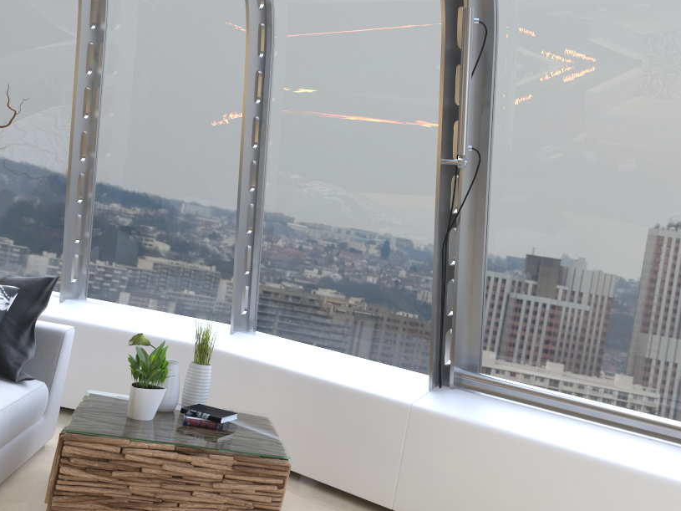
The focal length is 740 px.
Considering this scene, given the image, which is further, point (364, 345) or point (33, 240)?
point (33, 240)

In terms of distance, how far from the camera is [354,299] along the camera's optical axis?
15.8 ft

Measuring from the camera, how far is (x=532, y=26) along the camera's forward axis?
3.83 meters

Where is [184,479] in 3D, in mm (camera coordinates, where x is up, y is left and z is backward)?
(-950, 662, -3159)

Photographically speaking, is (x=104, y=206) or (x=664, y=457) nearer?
(x=664, y=457)

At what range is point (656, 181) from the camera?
3.58 meters

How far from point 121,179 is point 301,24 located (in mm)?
1698

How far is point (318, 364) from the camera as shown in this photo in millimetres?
4609

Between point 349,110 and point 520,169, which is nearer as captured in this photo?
point 520,169

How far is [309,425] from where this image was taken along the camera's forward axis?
4.40 metres

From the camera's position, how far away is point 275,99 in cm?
497

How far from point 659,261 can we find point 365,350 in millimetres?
1944

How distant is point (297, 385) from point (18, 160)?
2.65m

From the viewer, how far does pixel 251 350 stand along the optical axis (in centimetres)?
485

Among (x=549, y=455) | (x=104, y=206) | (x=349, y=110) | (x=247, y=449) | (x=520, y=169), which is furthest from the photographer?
(x=104, y=206)

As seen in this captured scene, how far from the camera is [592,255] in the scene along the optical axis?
3.83 metres

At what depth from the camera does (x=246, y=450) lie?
3249 millimetres

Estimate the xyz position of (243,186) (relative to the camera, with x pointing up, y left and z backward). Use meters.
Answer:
(0.46, 0.64, -4.93)

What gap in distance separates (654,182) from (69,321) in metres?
3.73

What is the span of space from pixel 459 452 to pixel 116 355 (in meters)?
2.43

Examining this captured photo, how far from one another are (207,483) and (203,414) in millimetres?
432

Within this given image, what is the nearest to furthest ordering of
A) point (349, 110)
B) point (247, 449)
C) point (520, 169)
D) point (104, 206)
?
point (247, 449), point (520, 169), point (349, 110), point (104, 206)

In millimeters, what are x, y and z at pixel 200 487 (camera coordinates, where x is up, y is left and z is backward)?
(-985, 593, -3169)
